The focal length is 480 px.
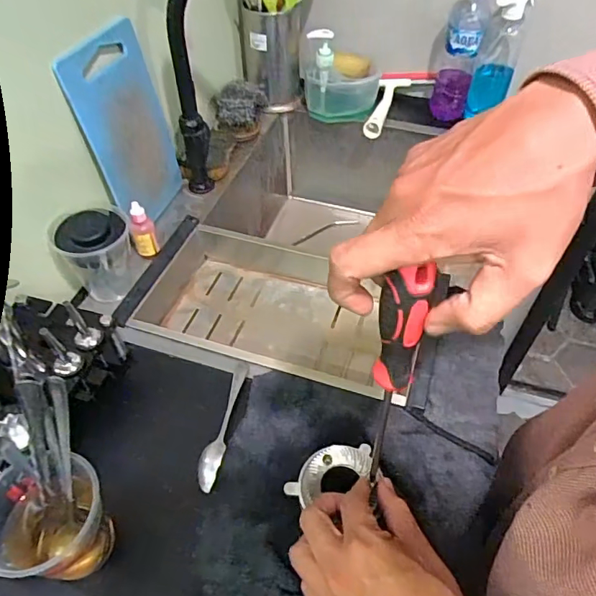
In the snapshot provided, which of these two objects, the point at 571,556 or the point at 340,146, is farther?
the point at 340,146

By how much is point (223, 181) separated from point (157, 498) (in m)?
0.515

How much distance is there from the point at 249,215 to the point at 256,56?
1.038ft

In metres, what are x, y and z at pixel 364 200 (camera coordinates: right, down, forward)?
(0.141, -0.208, 1.029)

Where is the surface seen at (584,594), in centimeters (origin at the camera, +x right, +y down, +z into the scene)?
(17.7, 18.3, 29.2)

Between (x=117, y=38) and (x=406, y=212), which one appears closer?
(x=406, y=212)

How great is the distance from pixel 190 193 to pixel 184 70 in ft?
0.573

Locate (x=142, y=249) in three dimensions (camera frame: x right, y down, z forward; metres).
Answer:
(-0.205, -0.064, 0.641)

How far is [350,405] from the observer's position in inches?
19.94

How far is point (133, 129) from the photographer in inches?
24.93

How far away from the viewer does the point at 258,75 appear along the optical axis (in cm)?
87.1

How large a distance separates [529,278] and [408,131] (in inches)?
28.03

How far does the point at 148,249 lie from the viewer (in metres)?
0.643

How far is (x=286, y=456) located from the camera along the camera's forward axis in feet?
1.543

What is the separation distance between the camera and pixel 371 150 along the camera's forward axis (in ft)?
3.085

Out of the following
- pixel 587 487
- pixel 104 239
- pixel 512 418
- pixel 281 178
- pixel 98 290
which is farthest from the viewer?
pixel 512 418

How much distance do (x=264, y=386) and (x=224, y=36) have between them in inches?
23.90

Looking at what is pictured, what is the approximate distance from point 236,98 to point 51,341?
1.730 ft

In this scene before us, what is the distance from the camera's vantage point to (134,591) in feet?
1.325

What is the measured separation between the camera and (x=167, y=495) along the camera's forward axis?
0.452 m

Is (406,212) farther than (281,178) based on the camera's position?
No

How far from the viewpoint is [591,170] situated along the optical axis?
0.220m

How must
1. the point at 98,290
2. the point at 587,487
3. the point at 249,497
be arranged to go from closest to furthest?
the point at 587,487
the point at 249,497
the point at 98,290
